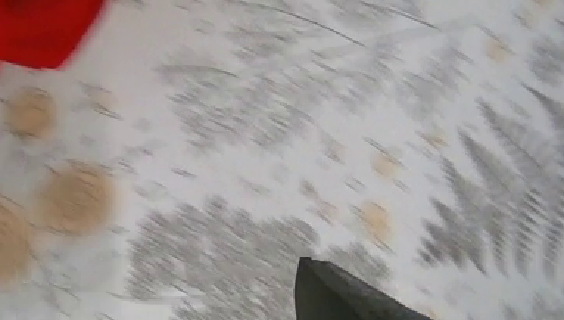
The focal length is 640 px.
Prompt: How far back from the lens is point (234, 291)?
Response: 27.8cm

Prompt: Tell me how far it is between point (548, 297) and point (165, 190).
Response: 21.6cm

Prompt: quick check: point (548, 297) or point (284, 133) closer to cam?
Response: Point (284, 133)

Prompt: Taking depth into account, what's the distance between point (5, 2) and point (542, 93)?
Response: 27.7cm

